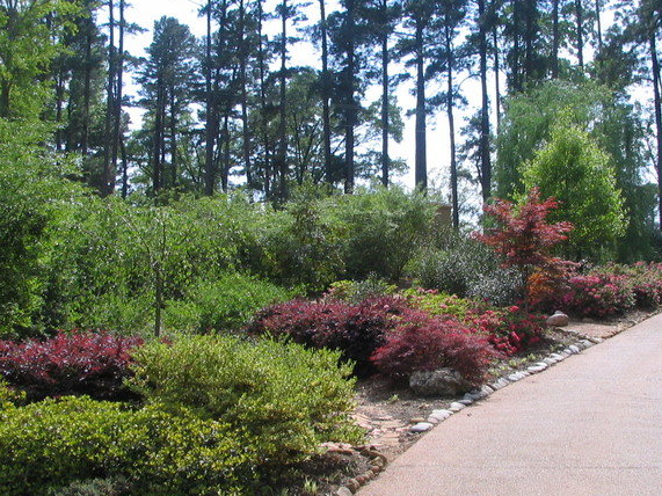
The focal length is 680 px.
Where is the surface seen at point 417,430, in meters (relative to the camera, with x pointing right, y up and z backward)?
(0.88, -1.85, -6.76)

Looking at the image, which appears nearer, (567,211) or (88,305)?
(88,305)

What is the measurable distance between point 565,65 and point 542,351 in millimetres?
27307

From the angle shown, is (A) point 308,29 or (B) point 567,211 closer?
(B) point 567,211

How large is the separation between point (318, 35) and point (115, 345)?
29142mm

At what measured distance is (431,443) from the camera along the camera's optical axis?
20.7ft

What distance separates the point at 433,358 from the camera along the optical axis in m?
8.61

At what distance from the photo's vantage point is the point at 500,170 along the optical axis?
24007 millimetres

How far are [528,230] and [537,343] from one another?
6.87ft

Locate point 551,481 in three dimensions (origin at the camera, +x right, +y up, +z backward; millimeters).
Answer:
(1664, -1765, -4992)

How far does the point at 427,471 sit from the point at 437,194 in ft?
53.8

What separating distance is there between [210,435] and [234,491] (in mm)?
500

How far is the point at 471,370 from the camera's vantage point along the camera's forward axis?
8514 millimetres

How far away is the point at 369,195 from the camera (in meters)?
19.1

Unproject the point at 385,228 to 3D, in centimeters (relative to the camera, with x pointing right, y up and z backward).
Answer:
(144, 50, -1785)

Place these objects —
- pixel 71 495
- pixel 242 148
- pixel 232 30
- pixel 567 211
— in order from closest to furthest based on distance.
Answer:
pixel 71 495, pixel 567 211, pixel 232 30, pixel 242 148

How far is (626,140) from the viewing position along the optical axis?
26.1 meters

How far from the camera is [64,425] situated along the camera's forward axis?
4.87 meters

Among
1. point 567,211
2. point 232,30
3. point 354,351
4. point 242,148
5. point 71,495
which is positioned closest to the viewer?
point 71,495

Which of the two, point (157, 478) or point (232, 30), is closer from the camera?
point (157, 478)

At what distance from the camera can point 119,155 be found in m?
46.5

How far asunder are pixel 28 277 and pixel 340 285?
587 cm

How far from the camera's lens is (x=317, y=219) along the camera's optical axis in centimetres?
1626
